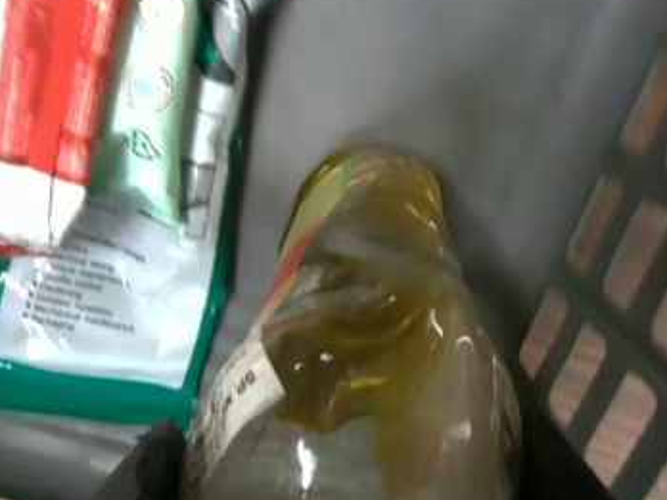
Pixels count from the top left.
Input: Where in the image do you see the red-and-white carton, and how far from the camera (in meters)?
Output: (62, 54), 0.145 metres
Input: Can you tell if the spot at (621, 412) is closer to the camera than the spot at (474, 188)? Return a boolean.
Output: True
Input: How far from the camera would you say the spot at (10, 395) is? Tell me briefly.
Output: That's 0.201 metres.
